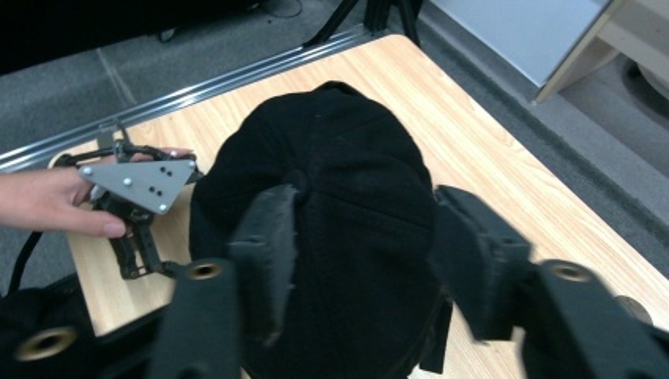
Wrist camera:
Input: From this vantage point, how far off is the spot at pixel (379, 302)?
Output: 16.3 cm
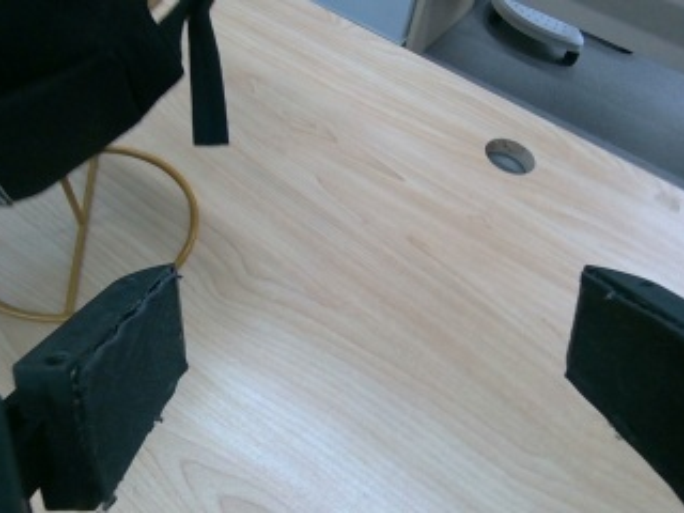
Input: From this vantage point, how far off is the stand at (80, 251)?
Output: 31.3 cm
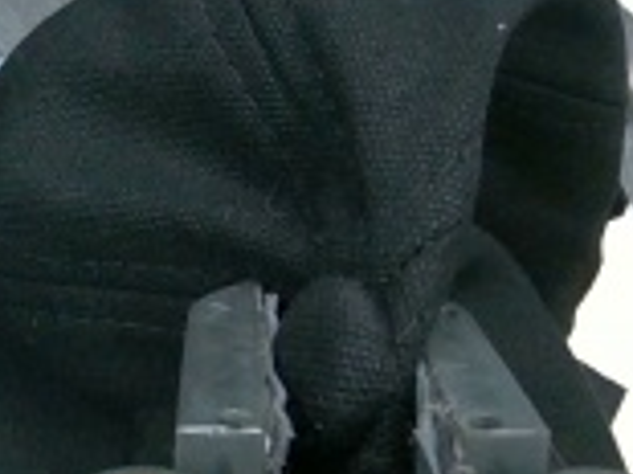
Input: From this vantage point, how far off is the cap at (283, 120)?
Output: 10.8 cm
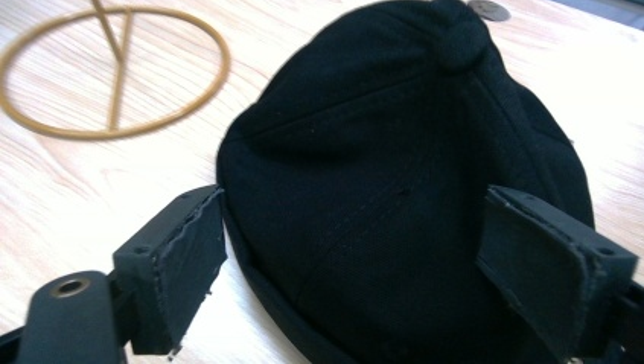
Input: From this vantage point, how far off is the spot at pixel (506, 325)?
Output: 9.8 cm
